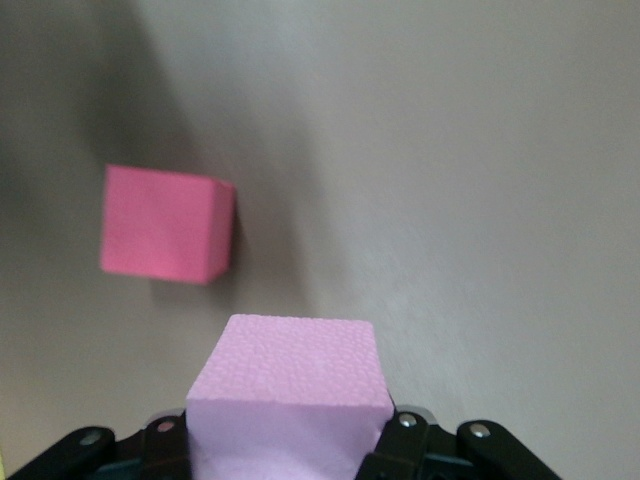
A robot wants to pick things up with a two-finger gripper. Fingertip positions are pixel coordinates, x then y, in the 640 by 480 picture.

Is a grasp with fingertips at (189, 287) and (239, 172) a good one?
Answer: Yes

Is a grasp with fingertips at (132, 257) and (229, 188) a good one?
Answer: No

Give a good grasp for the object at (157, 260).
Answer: [[169, 282], [185, 161]]

